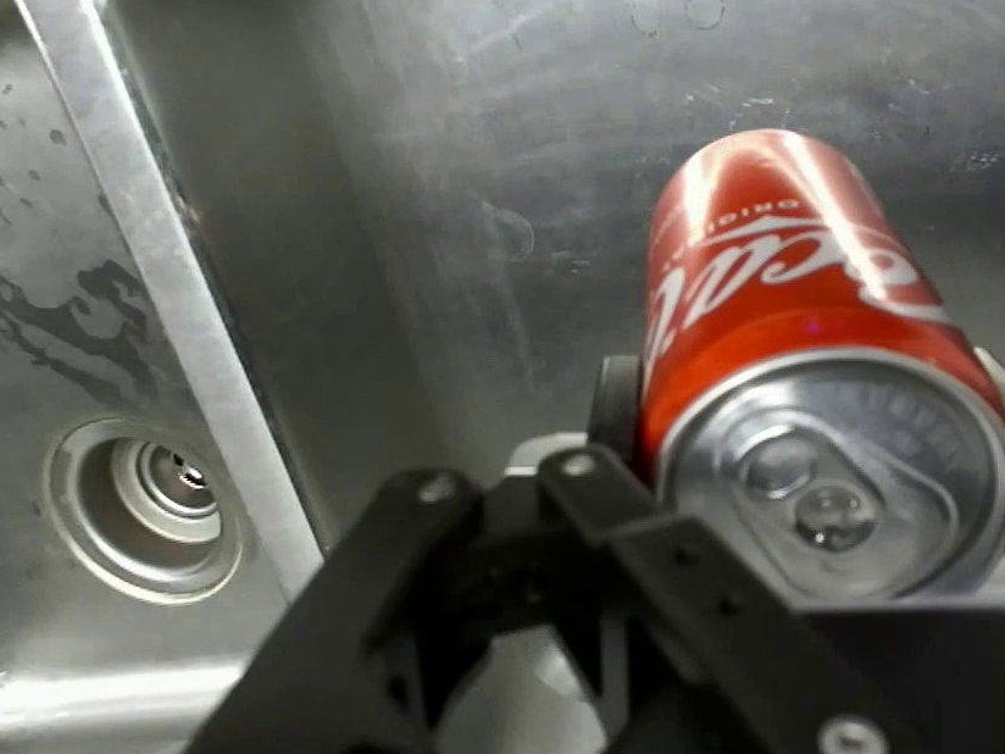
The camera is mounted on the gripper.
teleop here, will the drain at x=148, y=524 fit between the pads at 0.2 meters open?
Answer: yes
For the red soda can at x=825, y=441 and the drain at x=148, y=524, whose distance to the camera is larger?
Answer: drain
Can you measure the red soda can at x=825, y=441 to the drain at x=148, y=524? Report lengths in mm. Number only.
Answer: 483
